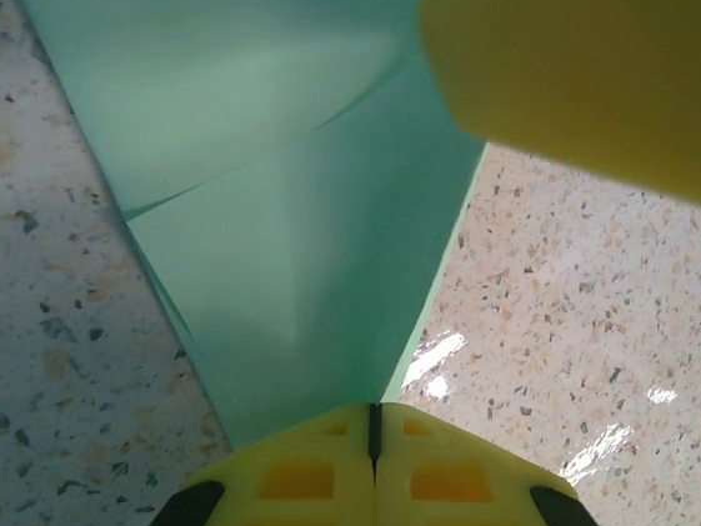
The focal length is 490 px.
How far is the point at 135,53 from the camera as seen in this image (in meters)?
0.09

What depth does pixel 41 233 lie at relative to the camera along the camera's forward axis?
0.08 meters

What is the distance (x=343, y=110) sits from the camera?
3.98 inches

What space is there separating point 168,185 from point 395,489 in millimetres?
63

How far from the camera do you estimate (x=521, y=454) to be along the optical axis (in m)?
0.12

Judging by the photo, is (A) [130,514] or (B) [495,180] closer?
(A) [130,514]

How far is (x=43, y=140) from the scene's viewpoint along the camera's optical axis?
0.08 meters

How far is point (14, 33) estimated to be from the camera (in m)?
0.08

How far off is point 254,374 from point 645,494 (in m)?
0.13

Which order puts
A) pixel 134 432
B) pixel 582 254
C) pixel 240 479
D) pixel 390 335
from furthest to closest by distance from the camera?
pixel 582 254 → pixel 390 335 → pixel 134 432 → pixel 240 479

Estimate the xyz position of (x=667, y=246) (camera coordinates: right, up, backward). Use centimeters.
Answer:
(9.7, 0.5, -14.4)

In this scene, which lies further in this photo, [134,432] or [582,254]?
[582,254]

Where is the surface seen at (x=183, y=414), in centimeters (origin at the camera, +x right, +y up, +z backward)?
(-3.1, -2.8, -9.1)

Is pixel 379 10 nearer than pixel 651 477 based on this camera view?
Yes

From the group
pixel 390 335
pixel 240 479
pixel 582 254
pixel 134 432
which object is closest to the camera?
pixel 240 479

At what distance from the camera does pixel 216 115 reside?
0.09 m

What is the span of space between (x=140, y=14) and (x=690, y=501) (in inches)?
7.92

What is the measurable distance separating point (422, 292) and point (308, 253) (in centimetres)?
2.9

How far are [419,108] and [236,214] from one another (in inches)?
1.87

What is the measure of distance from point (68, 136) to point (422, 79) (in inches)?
2.81

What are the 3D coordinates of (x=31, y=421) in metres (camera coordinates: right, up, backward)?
(-0.052, -0.026, -0.081)

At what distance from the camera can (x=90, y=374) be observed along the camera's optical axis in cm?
8.4

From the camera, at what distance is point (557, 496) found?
60 millimetres
